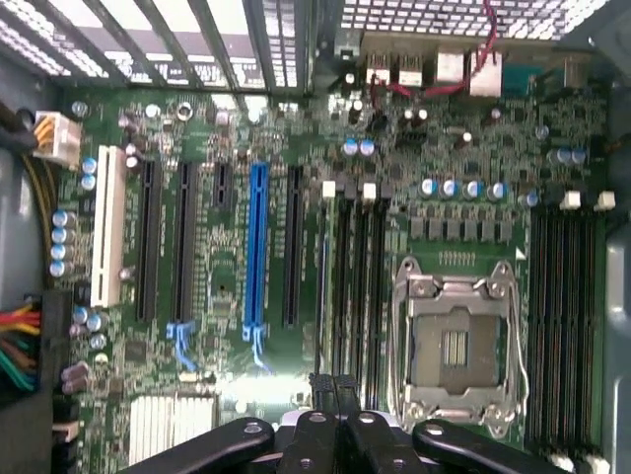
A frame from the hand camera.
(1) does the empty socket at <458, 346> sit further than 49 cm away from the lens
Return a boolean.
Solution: false
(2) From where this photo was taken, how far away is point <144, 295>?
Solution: approx. 21.3 cm
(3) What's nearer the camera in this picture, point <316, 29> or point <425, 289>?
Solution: point <316, 29>
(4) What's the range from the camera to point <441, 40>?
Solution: approx. 19.7 cm
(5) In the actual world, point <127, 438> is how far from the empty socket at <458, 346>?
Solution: approx. 19.6 cm
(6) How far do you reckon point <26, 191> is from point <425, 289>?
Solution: approx. 22.5 cm
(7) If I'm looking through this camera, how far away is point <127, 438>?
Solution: approx. 21.8 cm
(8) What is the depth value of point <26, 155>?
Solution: approx. 19.8 cm
